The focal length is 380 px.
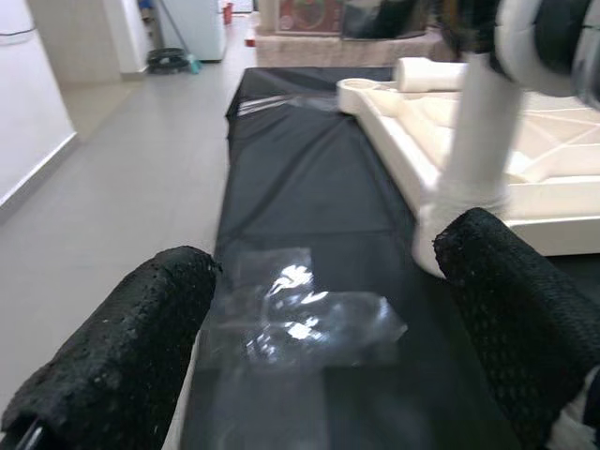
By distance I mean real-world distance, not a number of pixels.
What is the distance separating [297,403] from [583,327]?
0.165m

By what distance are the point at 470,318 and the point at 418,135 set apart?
352 mm

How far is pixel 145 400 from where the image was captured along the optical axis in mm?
63

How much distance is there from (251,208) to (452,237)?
0.261 meters

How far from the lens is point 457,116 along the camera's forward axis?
8.70 inches

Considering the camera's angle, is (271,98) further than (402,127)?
Yes

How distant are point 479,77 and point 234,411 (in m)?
0.214

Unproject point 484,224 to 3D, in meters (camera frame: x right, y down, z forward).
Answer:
(0.042, 0.000, 0.088)

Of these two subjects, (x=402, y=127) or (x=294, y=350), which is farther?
(x=402, y=127)

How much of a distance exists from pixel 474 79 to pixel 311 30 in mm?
891

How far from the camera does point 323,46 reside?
38.50 inches

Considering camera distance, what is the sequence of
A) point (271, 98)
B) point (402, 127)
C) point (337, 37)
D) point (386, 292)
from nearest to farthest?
1. point (386, 292)
2. point (402, 127)
3. point (271, 98)
4. point (337, 37)

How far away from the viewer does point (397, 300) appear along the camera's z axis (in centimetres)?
25.5

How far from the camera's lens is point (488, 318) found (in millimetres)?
77

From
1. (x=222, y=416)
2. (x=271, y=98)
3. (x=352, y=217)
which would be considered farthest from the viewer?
(x=271, y=98)

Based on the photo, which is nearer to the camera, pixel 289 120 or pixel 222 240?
pixel 222 240

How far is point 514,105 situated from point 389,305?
0.138 meters

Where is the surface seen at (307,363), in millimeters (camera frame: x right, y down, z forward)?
(3, 78, 217)

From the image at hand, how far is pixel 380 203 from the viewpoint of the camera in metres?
0.349

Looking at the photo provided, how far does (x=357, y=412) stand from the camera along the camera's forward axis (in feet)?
0.634

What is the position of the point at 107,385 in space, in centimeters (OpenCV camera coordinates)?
(-2.9, 2.4, 5.6)

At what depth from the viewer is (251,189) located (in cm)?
36.6

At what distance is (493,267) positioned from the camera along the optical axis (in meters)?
0.079
